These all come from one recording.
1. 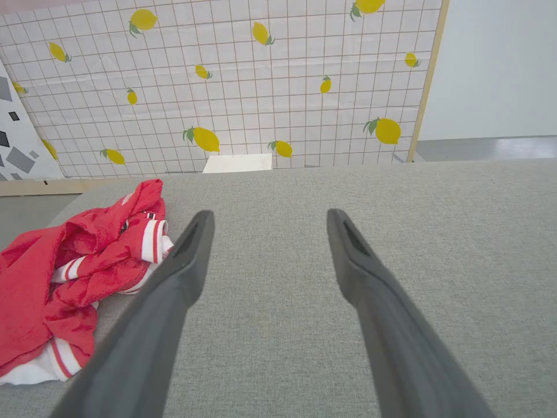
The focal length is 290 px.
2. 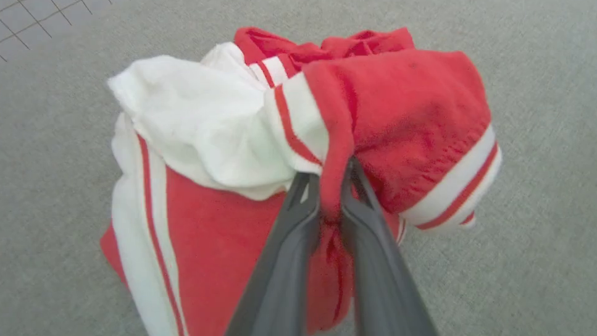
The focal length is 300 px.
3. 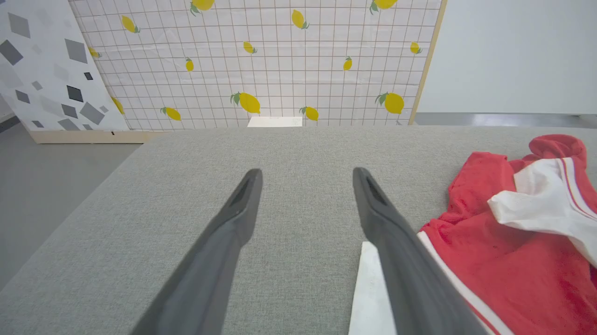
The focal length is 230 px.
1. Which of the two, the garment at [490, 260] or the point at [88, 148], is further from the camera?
The point at [88, 148]
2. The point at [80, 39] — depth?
807mm
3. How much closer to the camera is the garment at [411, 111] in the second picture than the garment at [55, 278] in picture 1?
142mm
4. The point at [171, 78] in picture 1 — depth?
813mm
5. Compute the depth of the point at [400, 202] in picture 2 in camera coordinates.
111mm
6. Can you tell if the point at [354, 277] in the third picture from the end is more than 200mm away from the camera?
No
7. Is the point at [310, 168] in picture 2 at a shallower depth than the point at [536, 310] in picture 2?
Yes
